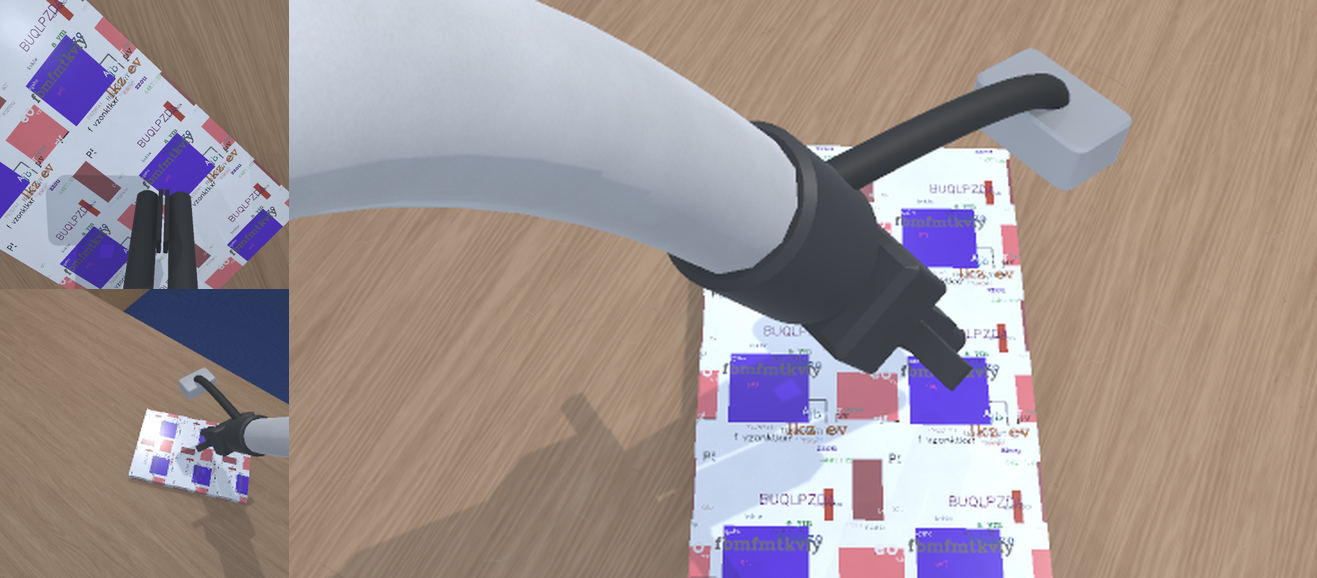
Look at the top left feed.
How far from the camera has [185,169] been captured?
0.478 feet

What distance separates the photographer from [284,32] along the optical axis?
0.465 ft

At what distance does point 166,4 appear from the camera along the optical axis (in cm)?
13.9

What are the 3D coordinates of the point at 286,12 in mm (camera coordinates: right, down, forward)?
(101, -94, 139)

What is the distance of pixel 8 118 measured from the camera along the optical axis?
0.139 meters

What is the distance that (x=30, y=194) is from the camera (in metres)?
0.150

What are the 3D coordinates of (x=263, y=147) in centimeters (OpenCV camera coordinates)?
(9.6, 0.3, 16.0)

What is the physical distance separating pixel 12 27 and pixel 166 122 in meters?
0.105

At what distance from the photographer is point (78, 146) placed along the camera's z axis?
0.468ft

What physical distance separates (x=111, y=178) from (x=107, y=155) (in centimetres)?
1.7

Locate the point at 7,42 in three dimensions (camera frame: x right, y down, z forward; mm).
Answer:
(-80, -60, 130)

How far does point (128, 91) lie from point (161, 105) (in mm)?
23

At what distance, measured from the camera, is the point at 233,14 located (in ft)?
0.459

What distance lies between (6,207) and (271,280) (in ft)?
0.763

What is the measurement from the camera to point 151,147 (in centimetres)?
14.2

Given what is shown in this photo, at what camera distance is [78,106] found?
0.450 feet
